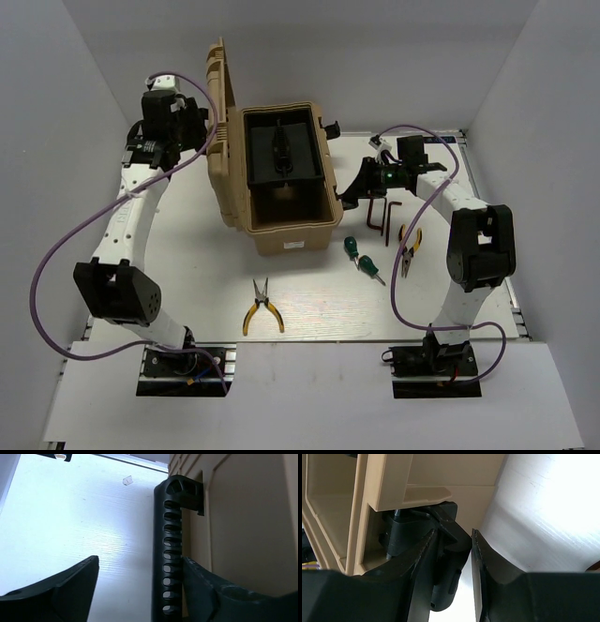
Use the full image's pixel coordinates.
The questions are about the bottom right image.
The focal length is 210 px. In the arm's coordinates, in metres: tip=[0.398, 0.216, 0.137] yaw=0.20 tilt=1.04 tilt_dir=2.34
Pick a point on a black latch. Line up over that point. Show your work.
Black latch: pixel (448, 540)
Going straight down, the gripper lands at: (532, 519)
Error right in the picture ≈ 0.008 m (measured parallel to the ground, though from here the point appears left of the landing spot)
Error up in the picture ≈ -0.001 m
Picture right, in the arm's axes = (cos(yaw), sin(yaw)) = (cos(0.20), sin(0.20)) = (0.980, 0.199)
Picture up, in the arm's axes = (-sin(yaw), cos(yaw)) = (-0.199, 0.980)
Move = error right × picture right + error up × picture up = 0.008 × (0.980, 0.199) + (-0.001) × (-0.199, 0.980) = (0.008, 0.001) m
New position = tip + move = (0.398, 0.216) + (0.008, 0.001) = (0.406, 0.217) m
Distance to move = √(0.008² + 0.001²) = 0.008 m
Lined up to begin with (within 0.02 m)? 0.008 < 0.02, so yes
